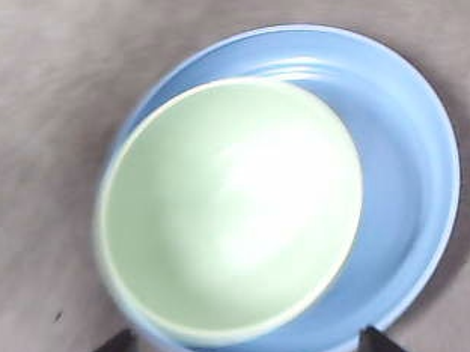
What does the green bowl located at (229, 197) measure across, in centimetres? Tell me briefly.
Width-wise, the green bowl located at (229, 197) comes in at 13.8cm.
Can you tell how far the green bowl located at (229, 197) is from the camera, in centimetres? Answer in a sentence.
The green bowl located at (229, 197) appears at a camera distance of 38.4cm.
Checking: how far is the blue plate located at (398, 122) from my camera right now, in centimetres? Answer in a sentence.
The range from the camera to the blue plate located at (398, 122) is 37.3cm.
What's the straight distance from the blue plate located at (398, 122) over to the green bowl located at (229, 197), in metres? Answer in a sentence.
The green bowl located at (229, 197) lies at a distance from the blue plate located at (398, 122) of about 0.102m.
